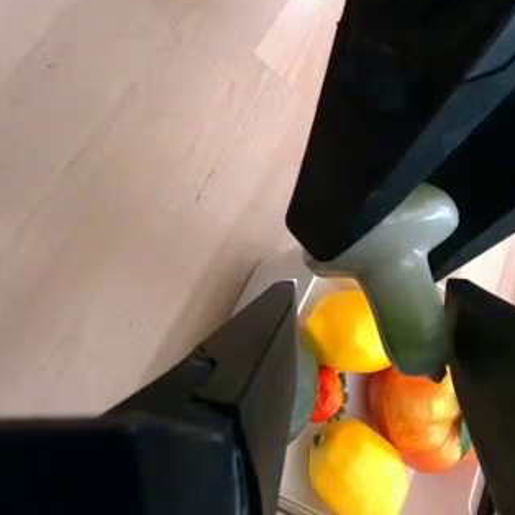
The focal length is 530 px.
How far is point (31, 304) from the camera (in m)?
0.255
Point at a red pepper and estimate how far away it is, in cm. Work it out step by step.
Location: (330, 382)
Edges: (324, 422), (334, 369)
Size in pixels = √((334 - 324)² + (422 - 369)²) = 54 px
Actual size ≈ 3.0 cm
Depth = focal length · actual size / size in pixels = 530 · 3.0 / 54 = 29.4 cm
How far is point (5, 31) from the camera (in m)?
0.267
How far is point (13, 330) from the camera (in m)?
0.249
